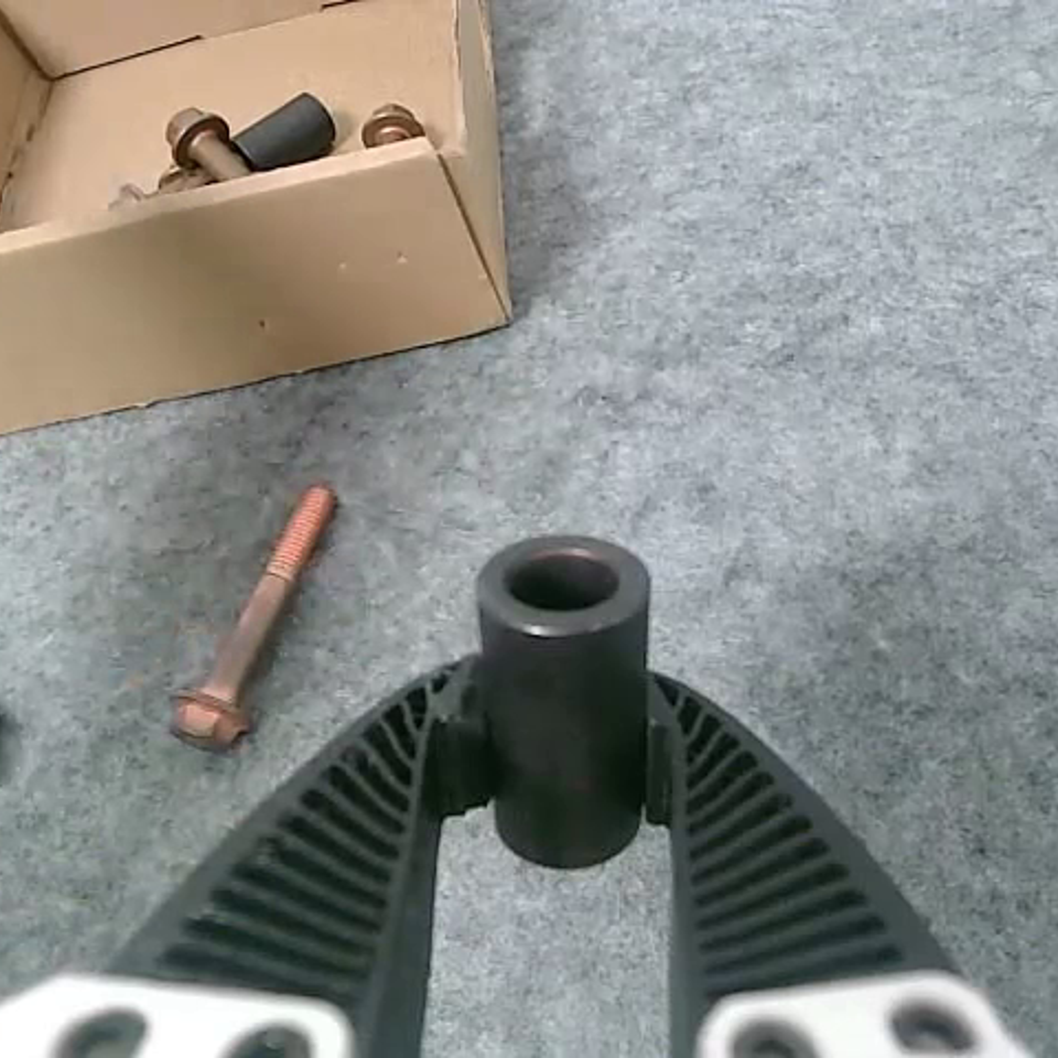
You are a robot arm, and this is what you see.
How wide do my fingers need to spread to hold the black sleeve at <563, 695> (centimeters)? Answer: ~2.0 centimeters
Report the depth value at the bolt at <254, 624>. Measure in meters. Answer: ~0.257 meters
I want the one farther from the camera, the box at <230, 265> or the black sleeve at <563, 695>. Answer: the box
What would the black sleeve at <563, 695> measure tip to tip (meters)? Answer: ~0.043 meters
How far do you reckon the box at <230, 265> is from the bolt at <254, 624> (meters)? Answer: ~0.095 meters
